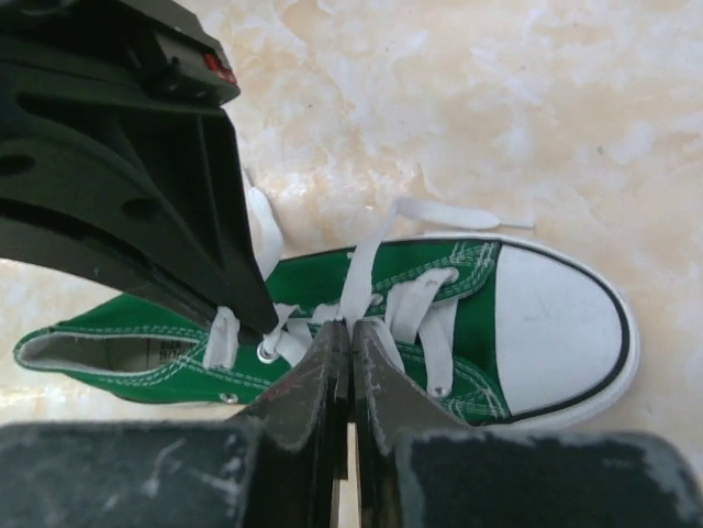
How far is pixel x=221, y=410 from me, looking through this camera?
About 25.3 centimeters
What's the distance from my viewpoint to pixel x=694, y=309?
About 21.0 centimeters
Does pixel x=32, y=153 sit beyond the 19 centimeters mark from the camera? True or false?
False
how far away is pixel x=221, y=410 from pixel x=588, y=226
About 21.1 centimeters
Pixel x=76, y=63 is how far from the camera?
About 9.7 centimeters
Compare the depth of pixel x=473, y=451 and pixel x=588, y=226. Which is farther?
Pixel x=588, y=226
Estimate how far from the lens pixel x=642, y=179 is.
About 23.0 centimeters
